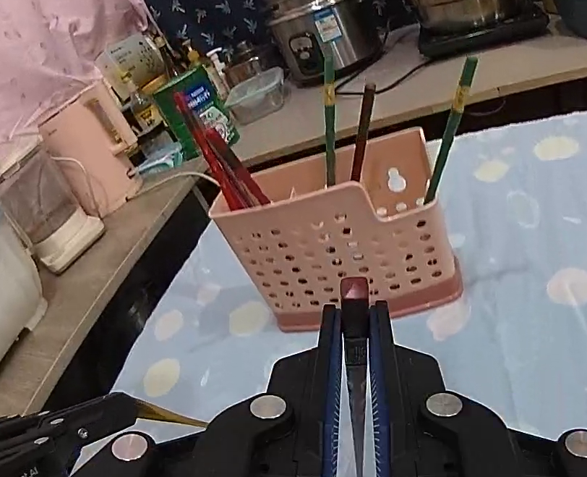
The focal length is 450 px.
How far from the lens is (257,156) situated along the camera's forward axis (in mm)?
838

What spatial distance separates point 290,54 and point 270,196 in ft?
2.331

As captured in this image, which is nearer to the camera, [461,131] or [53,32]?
[461,131]

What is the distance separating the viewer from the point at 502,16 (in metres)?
0.751

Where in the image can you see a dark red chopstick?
(355, 294)

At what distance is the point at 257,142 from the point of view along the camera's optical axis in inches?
35.48

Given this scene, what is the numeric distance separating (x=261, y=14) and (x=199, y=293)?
3.401ft

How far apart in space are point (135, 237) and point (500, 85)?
0.642 meters

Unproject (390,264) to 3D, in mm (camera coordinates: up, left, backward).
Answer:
(-22, -80, -367)

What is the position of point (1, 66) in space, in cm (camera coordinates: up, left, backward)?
(37.4, 69.4, -82.3)

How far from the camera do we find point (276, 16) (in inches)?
38.26

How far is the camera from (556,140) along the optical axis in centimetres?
49.1

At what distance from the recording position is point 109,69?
3.938ft

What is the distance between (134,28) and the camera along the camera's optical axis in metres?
1.304

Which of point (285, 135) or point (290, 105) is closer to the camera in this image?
point (285, 135)

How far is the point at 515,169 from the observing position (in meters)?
0.483

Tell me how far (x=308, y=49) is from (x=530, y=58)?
50.5 centimetres

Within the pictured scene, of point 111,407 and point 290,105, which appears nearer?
point 111,407
